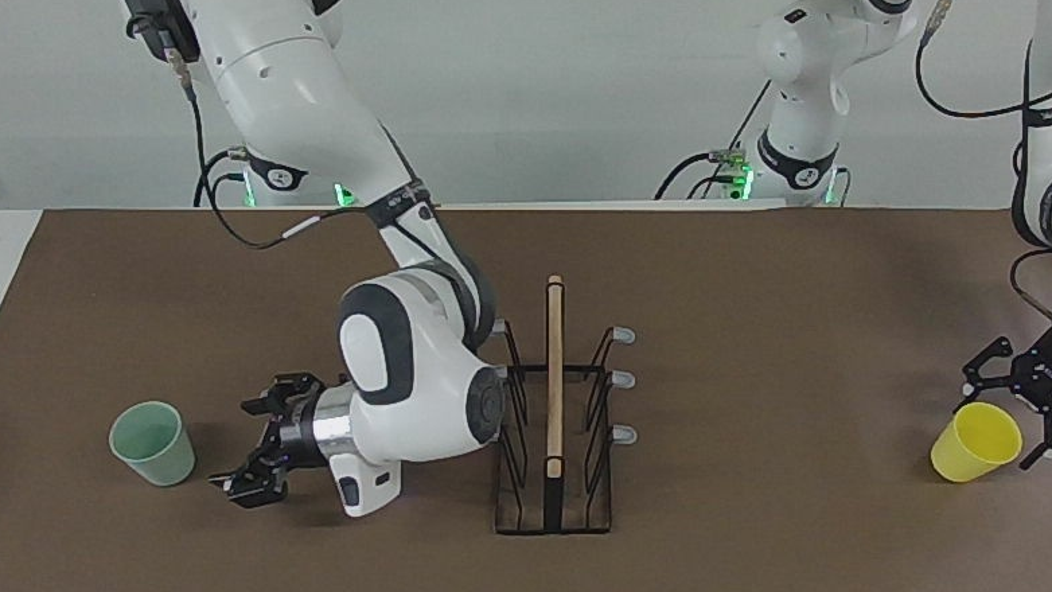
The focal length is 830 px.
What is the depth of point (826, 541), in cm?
94.3
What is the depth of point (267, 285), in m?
1.148
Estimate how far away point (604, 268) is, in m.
1.181
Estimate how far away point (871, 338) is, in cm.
110.8
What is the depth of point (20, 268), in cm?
115.6
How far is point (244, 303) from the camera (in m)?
1.132
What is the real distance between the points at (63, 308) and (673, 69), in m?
1.269
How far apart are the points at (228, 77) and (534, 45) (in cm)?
111.7
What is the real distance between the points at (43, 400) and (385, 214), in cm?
54.6
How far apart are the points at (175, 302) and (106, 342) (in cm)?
10.1
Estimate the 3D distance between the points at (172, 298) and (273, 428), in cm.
38.6
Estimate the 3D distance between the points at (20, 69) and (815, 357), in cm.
167.1
